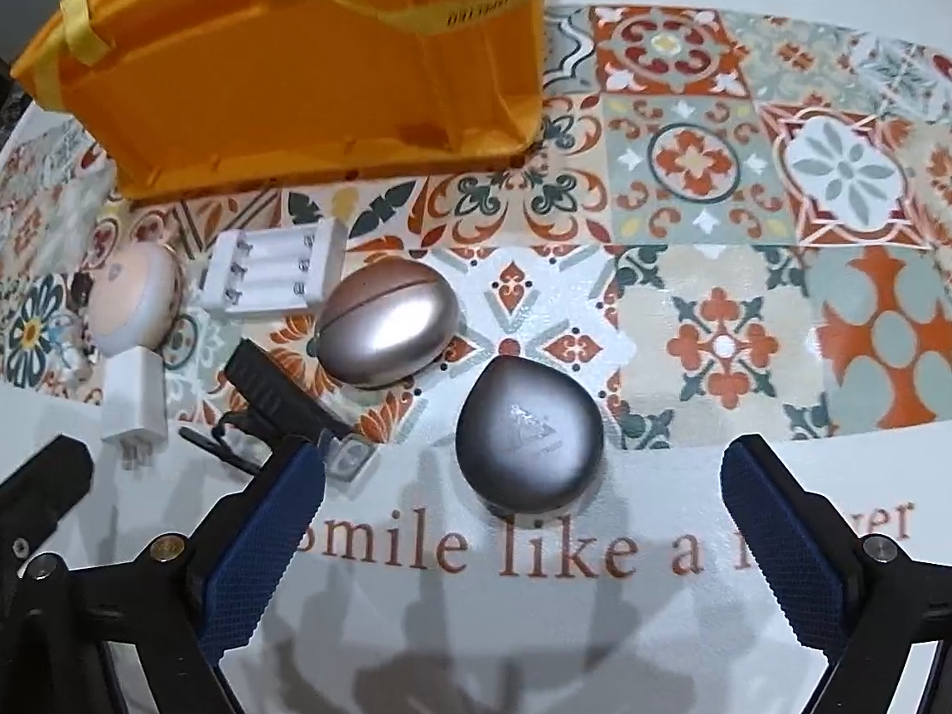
From the image, the width of the grey teardrop-shaped case at (529, 448) is estimated at 53 millimeters.
Relative to the camera, the grey teardrop-shaped case at (529, 448) sits at a depth of 173 millimeters.
